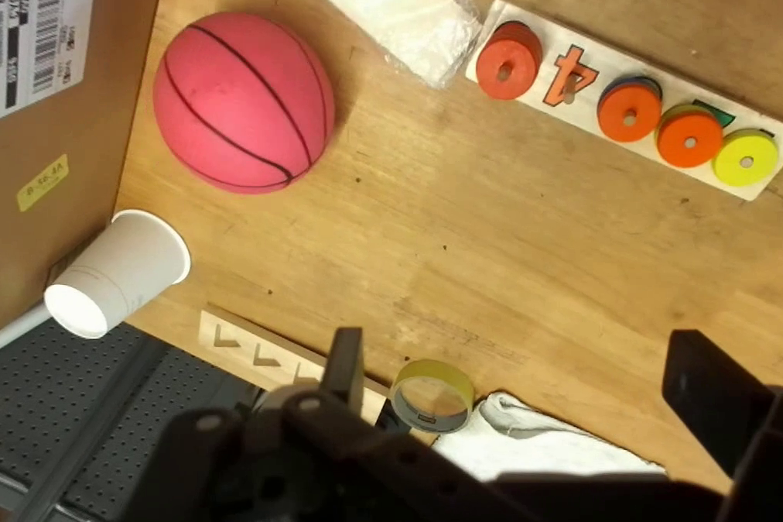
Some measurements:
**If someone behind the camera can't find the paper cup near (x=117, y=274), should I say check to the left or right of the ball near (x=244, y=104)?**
left

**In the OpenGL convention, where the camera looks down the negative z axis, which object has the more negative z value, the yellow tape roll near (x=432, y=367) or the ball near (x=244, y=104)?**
the yellow tape roll

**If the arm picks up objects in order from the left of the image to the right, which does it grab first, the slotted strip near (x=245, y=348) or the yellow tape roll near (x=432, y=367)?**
the slotted strip

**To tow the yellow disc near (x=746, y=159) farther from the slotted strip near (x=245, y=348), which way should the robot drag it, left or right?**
right

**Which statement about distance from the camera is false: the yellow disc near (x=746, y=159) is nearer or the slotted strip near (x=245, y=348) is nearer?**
the slotted strip is nearer

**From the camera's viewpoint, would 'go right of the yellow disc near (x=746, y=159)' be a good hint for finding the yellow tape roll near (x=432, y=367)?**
no

